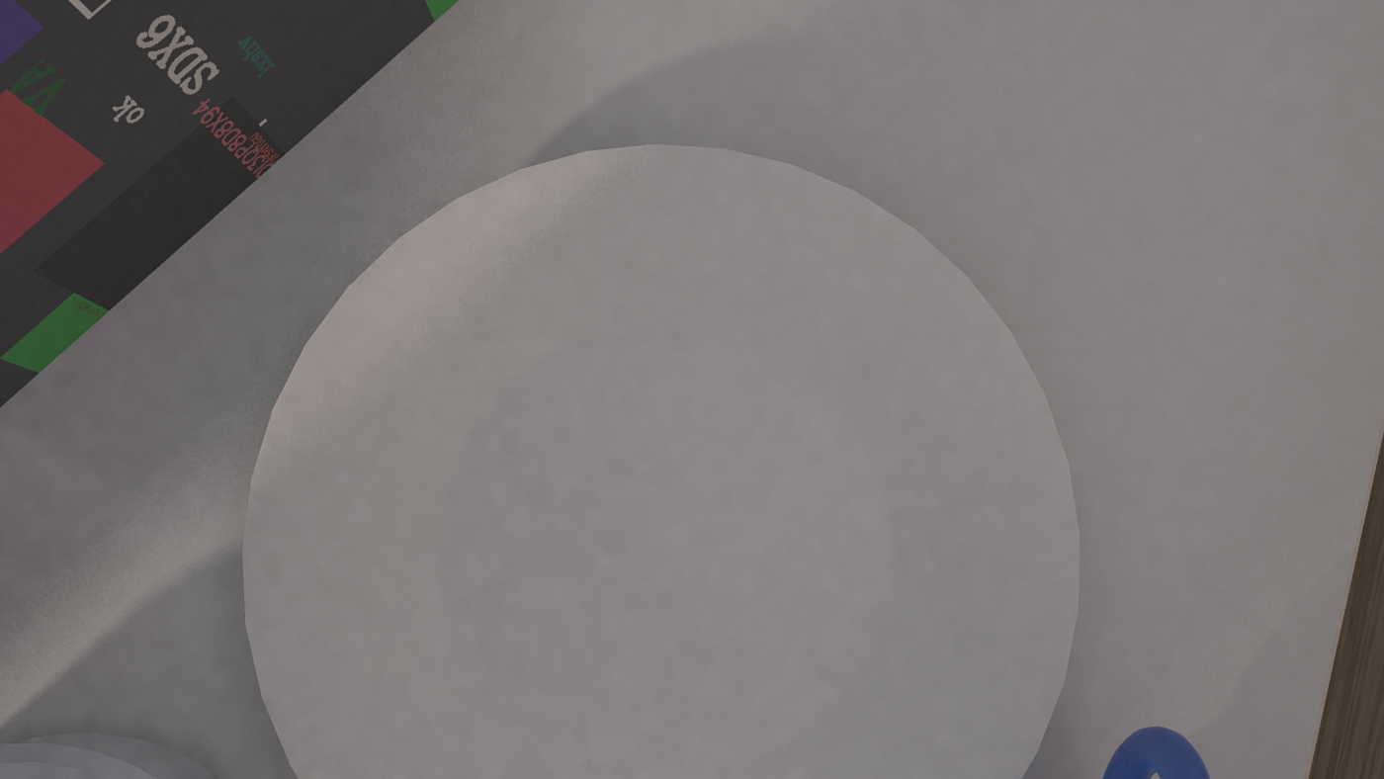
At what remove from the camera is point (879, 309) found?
1.127 ft

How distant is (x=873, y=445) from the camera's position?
0.346m

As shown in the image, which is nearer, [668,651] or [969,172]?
[668,651]

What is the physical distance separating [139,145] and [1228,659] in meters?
0.310

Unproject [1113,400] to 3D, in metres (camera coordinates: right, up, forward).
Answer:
(0.117, -0.003, 0.353)

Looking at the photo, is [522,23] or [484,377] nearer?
[484,377]

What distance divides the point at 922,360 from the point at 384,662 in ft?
0.536

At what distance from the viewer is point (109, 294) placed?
1.150 ft

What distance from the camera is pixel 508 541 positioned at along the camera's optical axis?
343mm

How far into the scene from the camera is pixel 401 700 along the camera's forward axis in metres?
0.329

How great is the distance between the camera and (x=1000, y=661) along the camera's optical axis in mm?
325

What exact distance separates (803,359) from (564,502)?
0.076 metres

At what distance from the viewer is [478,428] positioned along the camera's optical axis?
348 mm

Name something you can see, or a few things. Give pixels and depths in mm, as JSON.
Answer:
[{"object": "plate", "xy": [661, 494], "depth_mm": 345}]

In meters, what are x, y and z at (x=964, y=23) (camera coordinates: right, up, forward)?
(0.080, 0.107, 0.372)

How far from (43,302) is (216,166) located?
0.185ft

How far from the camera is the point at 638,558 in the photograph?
0.342 metres
